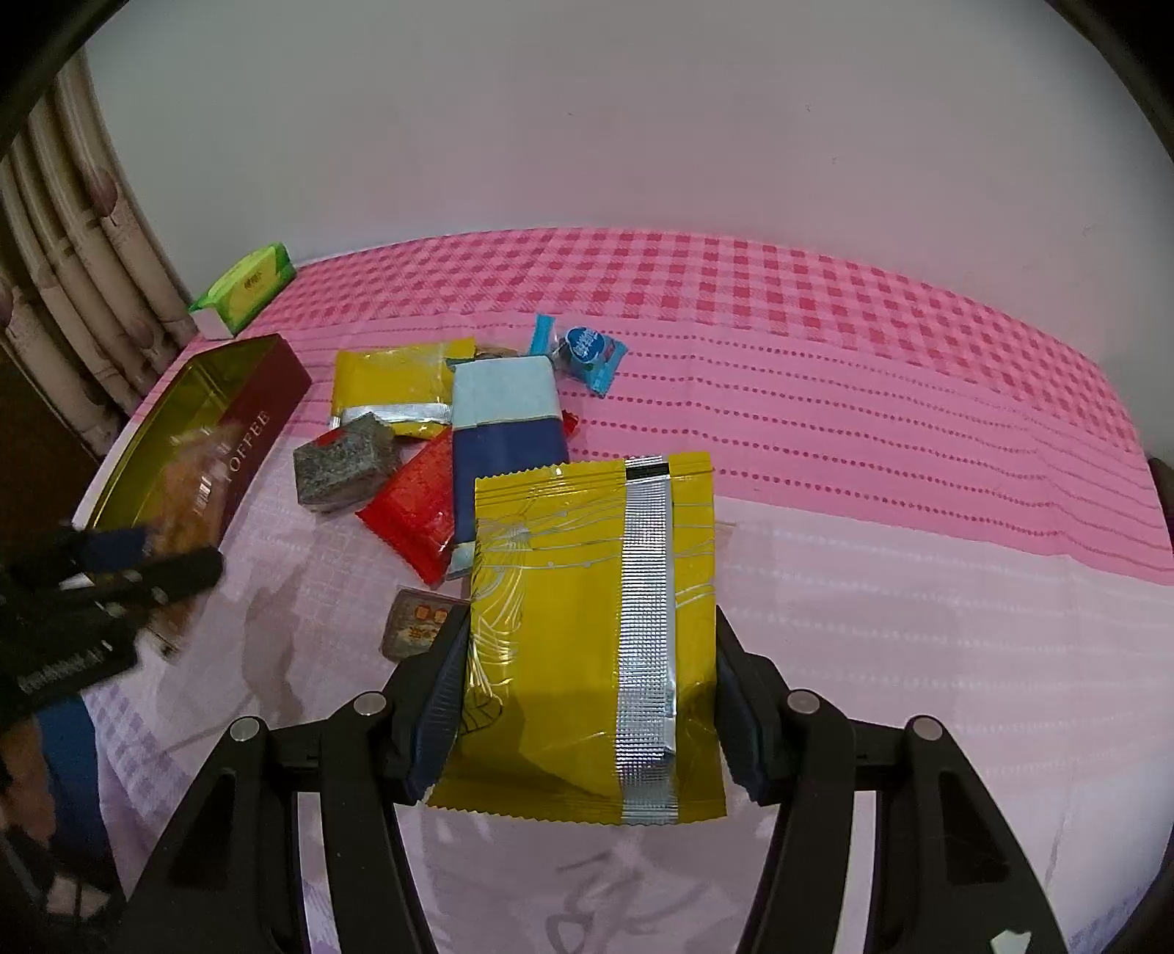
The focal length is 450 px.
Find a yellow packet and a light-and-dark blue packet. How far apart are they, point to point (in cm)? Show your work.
Yellow packet: at (556, 740), depth ≈ 8.8 cm
Light-and-dark blue packet: at (588, 356), depth ≈ 24.1 cm
Offset across the image ≈ 13.1 cm
Depth offset = 24.1 - 8.8 = 15.3 cm
Distance = √(offset across the image² + depth offset²) = √(13.1² + 15.3²) = 20.1 cm
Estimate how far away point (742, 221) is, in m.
0.324
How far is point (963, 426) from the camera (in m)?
0.202
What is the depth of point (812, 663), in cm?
15.3
